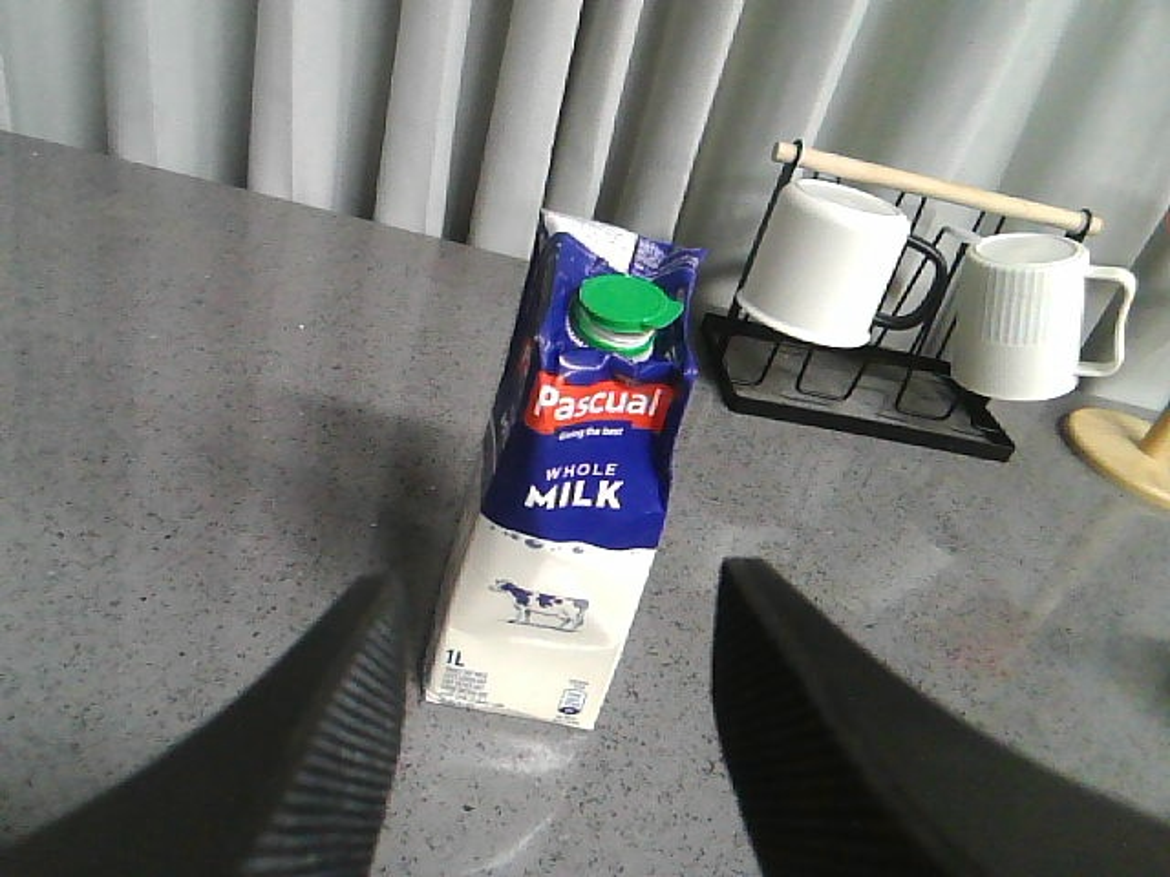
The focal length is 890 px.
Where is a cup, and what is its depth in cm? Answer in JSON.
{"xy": [830, 247], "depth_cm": 57.9}
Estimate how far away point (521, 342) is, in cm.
32.4
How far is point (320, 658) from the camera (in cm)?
9.2
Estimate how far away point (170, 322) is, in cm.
56.4
